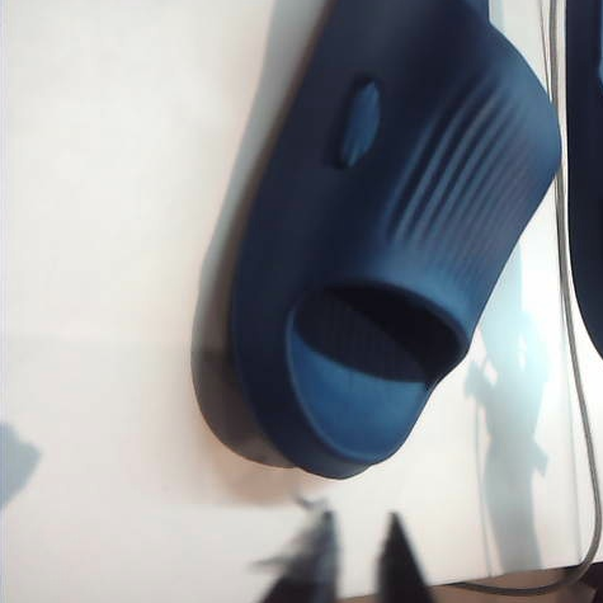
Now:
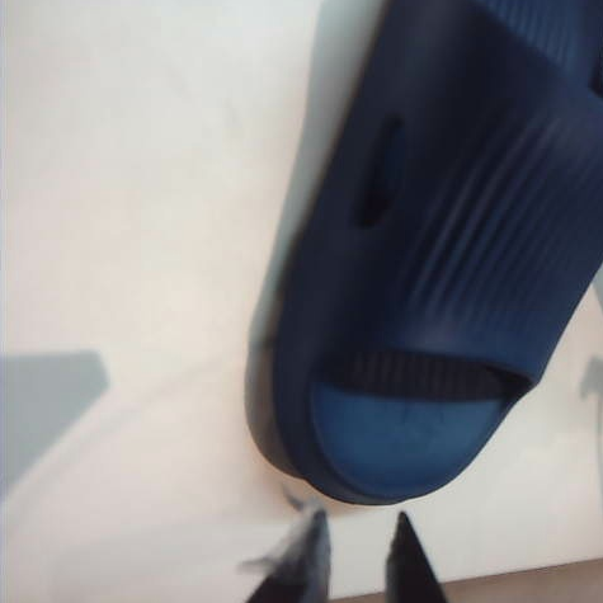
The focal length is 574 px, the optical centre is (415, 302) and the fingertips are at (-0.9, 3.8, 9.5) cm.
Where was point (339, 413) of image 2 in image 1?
[306, 364]
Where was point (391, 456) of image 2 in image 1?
[347, 419]
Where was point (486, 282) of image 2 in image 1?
[452, 232]
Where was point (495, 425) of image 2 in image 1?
[422, 405]
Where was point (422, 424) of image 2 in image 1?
[365, 394]
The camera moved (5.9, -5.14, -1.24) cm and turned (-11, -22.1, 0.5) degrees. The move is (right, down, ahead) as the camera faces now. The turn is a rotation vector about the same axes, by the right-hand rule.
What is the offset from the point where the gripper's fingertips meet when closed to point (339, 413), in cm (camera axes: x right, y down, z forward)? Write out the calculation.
Match in image 1: (306, 364)
Lens distortion: small
Without the rotation = (306, 364) rotated by (11, 22.1, -0.5) degrees = (531, 252)
Shift in x = 531 - 339 = 192 px
Pixels from centre = 531 - 415 = 116 px
Depth = (focal length × move right - pixels from centre × move ahead) / shift = (574 × 5.9 - 116 × (-1.24)) / 192 = (3386.6 - (-143.84)) / 192 = 3530.44 / 192 = 18.4 cm
Right of the camera = (x - centre x) × depth / focal length = (339 - 415) × 18.4 / 574 = -2.4 cm
Down from the camera = (y - centre y) × depth / focal length = (413 - 302) × 18.4 / 574 = 3.6 cm
Offset = (right, down, depth) - fingertips = (-2.4, 3.6, 18.4) - (-0.9, 3.8, 9.5) = (-1.5, -0.2, 8.9) cm
Between the fingers? no
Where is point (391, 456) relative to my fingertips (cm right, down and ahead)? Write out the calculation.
Match in image 1: (347, 419)
Lens distortion: small
Without the rotation = (347, 419) rotated by (11, 22.1, -0.5) degrees = (573, 307)
Shift in x = 573 - 391 = 182 px
Pixels from centre = 573 - 415 = 158 px
Depth = (focal length × move right - pixels from centre × move ahead) / shift = (574 × 5.9 - 158 × (-1.24)) / 182 = (3386.6 - (-195.92)) / 182 = 3582.52 / 182 = 19.7 cm
Right of the camera = (x - centre x) × depth / focal length = (391 - 415) × 19.7 / 574 = -0.8 cm
Down from the camera = (y - centre y) × depth / focal length = (456 - 302) × 19.7 / 574 = 5.3 cm
Offset = (right, down, depth) - fingertips = (-0.8, 5.3, 19.7) - (-0.9, 3.8, 9.5) = (0.1, 1.5, 10.2) cm
Between the fingers? no
